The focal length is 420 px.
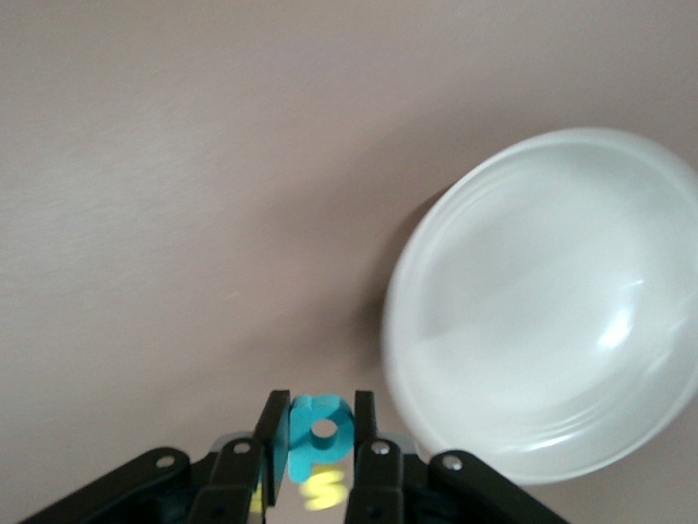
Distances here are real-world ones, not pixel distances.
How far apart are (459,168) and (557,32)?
9.0cm

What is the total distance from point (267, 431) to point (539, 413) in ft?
0.65

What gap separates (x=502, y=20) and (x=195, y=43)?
158 millimetres

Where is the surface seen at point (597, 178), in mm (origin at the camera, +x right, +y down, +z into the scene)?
(137, -47, 233)

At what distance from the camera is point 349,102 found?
21.9cm

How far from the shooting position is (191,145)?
213 millimetres

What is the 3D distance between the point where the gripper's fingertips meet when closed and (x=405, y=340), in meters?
0.08

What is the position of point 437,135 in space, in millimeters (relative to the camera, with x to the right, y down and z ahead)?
(47, -69, 228)

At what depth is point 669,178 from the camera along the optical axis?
0.23 m

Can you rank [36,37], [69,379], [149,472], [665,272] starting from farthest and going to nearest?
[665,272], [69,379], [36,37], [149,472]

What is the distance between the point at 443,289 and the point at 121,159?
18.2 cm

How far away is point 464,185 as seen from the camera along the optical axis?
20.7cm

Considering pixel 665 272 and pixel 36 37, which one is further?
pixel 665 272

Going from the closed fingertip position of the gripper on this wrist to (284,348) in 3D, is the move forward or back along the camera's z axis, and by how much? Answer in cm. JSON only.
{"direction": "forward", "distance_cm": 7.4}

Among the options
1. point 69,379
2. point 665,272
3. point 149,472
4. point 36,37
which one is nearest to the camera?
point 149,472

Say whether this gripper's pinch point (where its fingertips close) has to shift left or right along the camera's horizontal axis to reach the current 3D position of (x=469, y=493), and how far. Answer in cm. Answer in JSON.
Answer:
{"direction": "right", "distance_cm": 3.8}

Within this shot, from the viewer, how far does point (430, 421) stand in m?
0.24

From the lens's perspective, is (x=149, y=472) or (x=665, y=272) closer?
(x=149, y=472)

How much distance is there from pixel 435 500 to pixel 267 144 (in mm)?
177

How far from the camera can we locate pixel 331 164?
22.3 cm

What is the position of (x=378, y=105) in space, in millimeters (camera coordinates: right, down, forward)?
(14, -83, 221)

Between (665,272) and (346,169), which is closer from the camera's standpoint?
(346,169)

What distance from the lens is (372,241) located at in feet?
0.77

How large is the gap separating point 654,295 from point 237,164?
0.26 metres

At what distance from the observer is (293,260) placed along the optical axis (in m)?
0.23

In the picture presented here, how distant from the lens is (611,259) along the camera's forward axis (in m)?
0.25

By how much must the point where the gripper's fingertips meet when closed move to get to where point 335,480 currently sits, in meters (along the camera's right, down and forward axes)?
(0.001, 0.071, 0.088)
